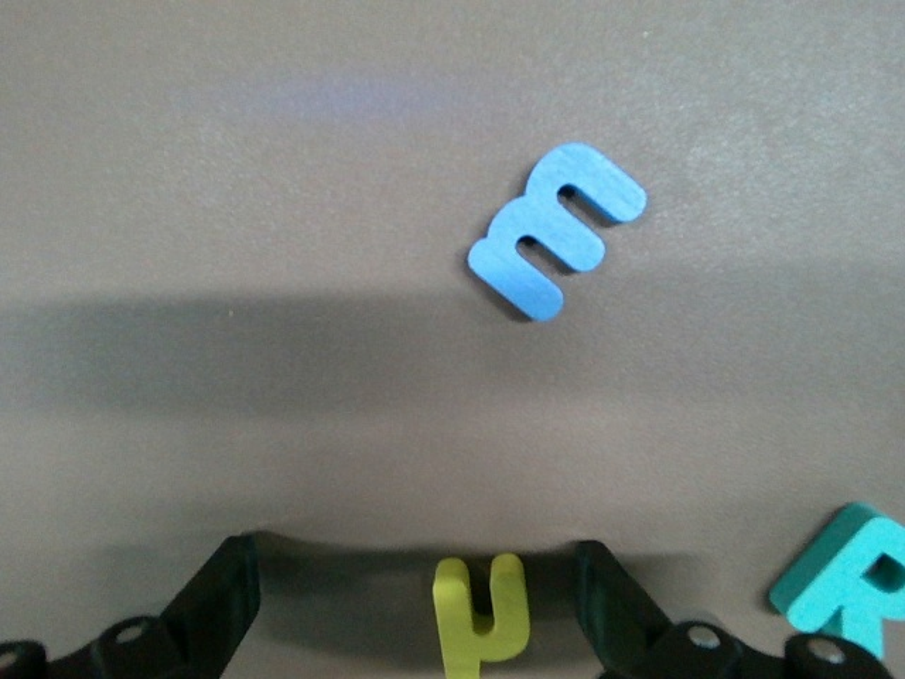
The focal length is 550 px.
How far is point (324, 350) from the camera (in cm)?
13.5
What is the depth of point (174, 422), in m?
0.141
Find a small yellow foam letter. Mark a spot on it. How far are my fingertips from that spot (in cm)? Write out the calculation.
Where the fingertips would meet: at (419, 541), depth: about 16.4 cm
Small yellow foam letter: at (473, 637), depth: about 13.6 cm
Ahead = object depth - fingertip depth = 13.6 - 16.4 = -2.8 cm
Right of the fingertips: about 1.5 cm
Down from the fingertips: about 1.4 cm
Straight-line distance = sqrt(ahead^2 + right^2 + down^2) = sqrt((-2.8)^2 + 1.5^2 + 1.4^2) = 3.5 cm
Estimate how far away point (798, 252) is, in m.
0.123
